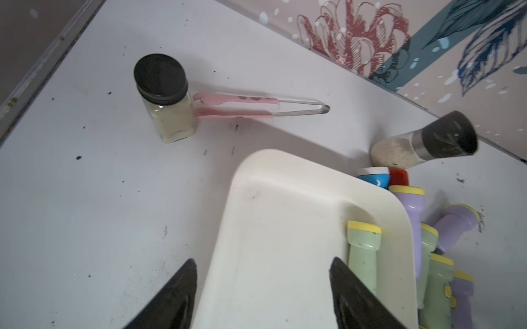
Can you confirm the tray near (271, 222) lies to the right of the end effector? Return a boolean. True
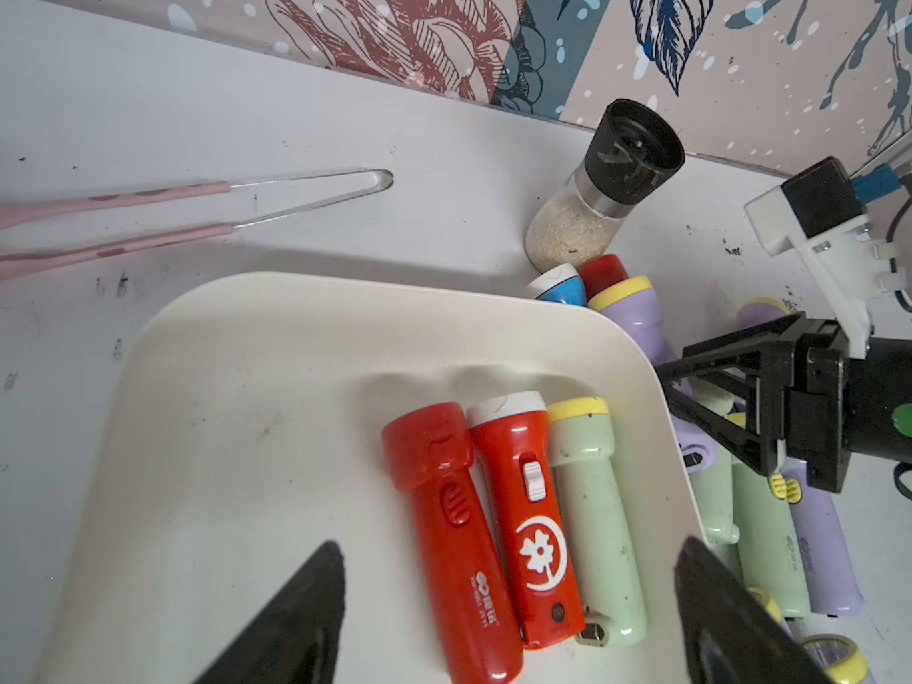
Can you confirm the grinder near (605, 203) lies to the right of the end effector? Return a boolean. True
